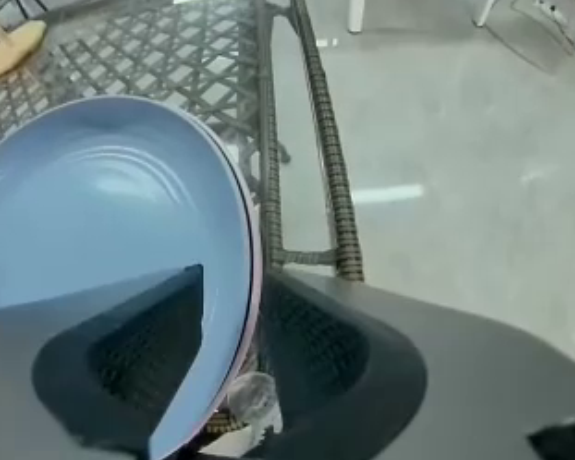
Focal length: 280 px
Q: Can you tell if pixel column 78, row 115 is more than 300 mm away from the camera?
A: no
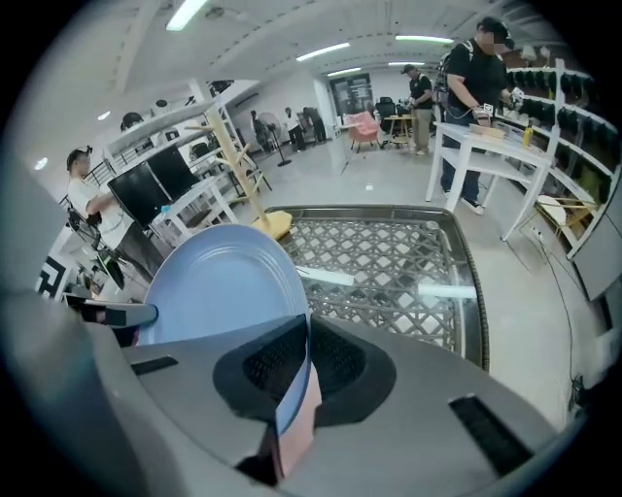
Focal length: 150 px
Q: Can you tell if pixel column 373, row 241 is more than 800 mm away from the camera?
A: no
